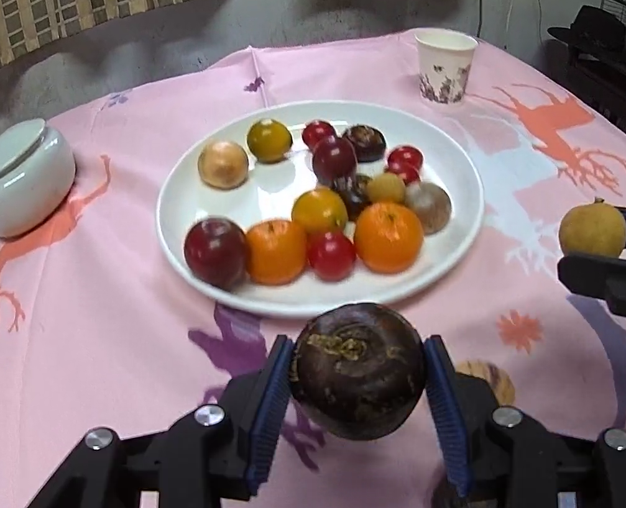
1. I'd like the distance from the camera to the spot at 513,294. In mm, please.
236 mm
2. depth of the spot at 467,117
In mm, please.
386 mm
3. What's the depth of the spot at 285,320 in this frame in mm?
242 mm
